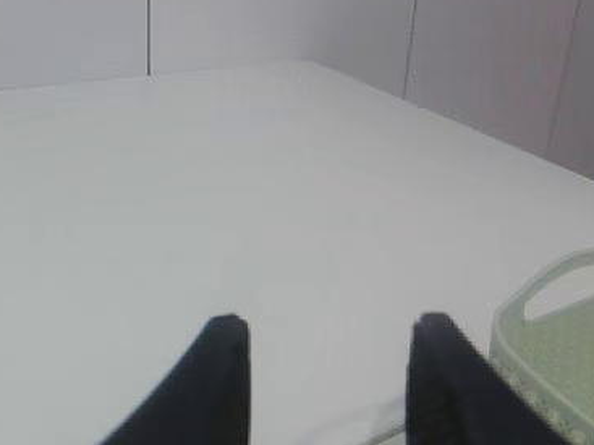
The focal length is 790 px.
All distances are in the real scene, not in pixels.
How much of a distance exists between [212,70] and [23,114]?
24.3cm

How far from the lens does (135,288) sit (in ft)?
1.651

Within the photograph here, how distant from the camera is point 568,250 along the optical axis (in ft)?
1.935

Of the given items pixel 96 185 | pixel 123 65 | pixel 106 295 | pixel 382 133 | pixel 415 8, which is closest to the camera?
pixel 106 295

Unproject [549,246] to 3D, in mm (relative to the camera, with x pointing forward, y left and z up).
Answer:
(596, -189, -18)

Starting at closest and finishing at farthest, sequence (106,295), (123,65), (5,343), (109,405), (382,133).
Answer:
(109,405), (5,343), (106,295), (382,133), (123,65)

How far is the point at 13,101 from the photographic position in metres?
0.798

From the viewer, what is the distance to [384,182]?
682mm

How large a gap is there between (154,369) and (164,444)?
0.359 metres

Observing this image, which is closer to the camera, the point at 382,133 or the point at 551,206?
the point at 551,206

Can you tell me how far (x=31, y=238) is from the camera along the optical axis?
0.550 m

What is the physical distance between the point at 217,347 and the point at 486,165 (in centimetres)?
65.8

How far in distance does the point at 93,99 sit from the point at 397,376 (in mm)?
508

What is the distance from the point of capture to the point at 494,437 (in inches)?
3.34

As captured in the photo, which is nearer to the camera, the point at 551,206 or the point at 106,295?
the point at 106,295

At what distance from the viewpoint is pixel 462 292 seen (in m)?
0.527

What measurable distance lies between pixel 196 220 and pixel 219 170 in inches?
3.78

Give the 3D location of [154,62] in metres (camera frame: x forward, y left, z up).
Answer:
(0.878, 0.158, 0.178)

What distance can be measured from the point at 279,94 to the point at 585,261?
0.556m

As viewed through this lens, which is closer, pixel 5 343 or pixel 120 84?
pixel 5 343

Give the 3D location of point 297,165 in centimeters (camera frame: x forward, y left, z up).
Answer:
(70.0, 0.0, 5.0)

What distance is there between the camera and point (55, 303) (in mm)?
483

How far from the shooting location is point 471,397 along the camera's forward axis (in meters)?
0.093
